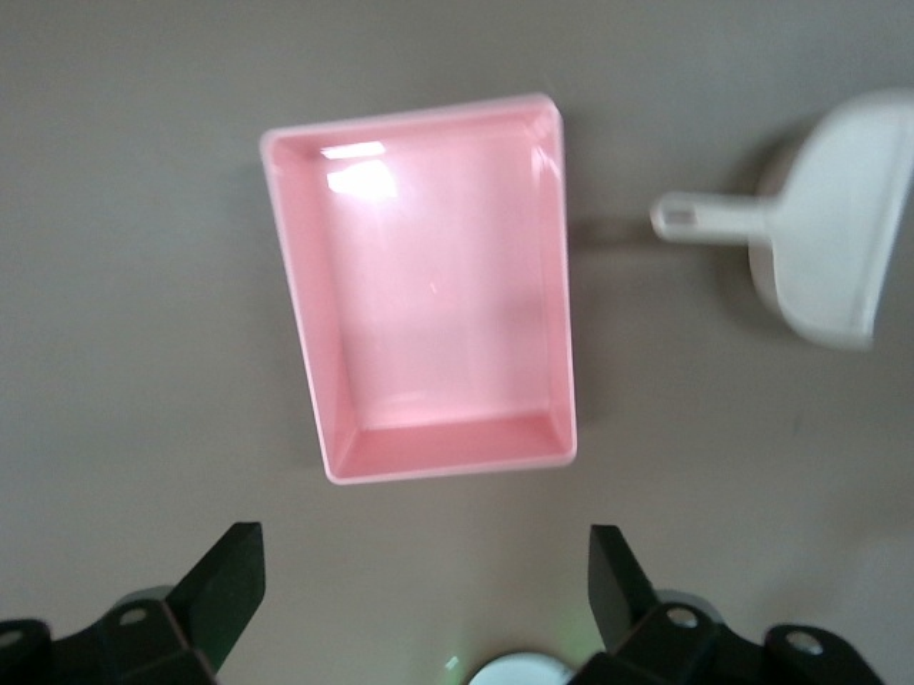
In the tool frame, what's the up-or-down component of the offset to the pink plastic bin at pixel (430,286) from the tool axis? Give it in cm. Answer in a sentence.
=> According to the wrist camera, the pink plastic bin at pixel (430,286) sits relative to the claw's center line at 9.1 centimeters up.
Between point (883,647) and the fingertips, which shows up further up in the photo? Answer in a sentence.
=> The fingertips are further up in the photo.
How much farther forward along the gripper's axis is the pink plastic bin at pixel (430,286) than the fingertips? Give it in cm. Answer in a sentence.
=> The approach-axis offset between the TCP and the pink plastic bin at pixel (430,286) is 42.4 centimeters.
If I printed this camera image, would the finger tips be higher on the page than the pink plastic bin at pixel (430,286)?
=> No.
